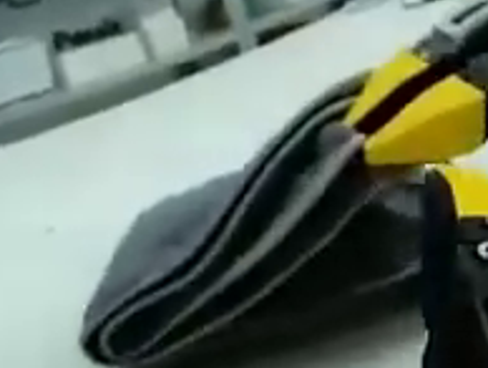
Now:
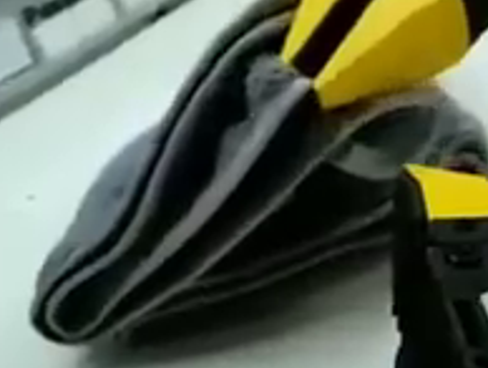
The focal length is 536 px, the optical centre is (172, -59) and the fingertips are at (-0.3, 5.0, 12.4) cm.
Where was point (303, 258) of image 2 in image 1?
[324, 308]
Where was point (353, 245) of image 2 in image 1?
[367, 299]
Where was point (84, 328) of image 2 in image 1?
[135, 351]
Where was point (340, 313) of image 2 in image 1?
[351, 359]
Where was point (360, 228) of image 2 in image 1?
[375, 289]
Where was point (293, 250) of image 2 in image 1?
[318, 302]
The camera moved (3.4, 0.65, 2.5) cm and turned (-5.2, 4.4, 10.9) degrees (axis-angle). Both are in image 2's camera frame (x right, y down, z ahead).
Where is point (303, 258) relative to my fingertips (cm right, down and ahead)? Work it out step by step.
In image 1: (324, 308)
Lens distortion: too large to triangulate
Depth ≈ 17.6 cm
Right of the camera ≈ 5.0 cm
Down from the camera ≈ 12.2 cm
From the fingertips = (right, down, depth) − fingertips = (5.0, 12.2, 17.6) − (-0.3, 5.0, 12.4) = (5.3, 7.2, 5.2) cm
Would closing now pinch that exact spot? no
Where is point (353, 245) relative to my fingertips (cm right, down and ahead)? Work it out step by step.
In image 1: (367, 299)
Lens distortion: too large to triangulate
Depth ≈ 17.7 cm
Right of the camera ≈ 7.1 cm
Down from the camera ≈ 11.9 cm
From the fingertips = (right, down, depth) − fingertips = (7.1, 11.9, 17.7) − (-0.3, 5.0, 12.4) = (7.4, 6.9, 5.3) cm
Would closing now pinch that exact spot? no
